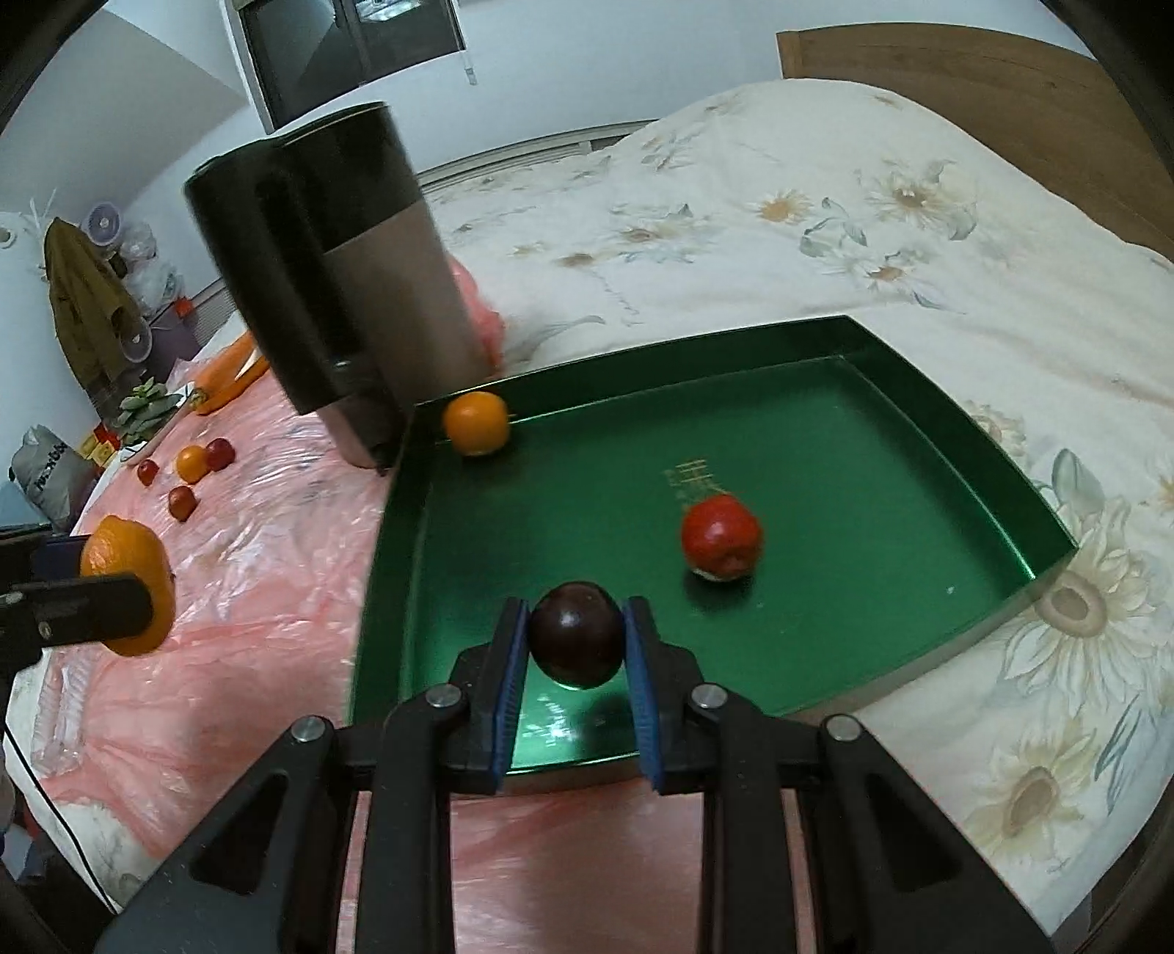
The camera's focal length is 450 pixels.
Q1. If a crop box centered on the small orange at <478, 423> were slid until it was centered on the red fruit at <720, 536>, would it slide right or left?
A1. right

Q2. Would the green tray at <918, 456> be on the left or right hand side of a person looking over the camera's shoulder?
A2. right

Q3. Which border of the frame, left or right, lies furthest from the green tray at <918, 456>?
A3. left

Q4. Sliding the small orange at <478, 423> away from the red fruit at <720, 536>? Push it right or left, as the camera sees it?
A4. left

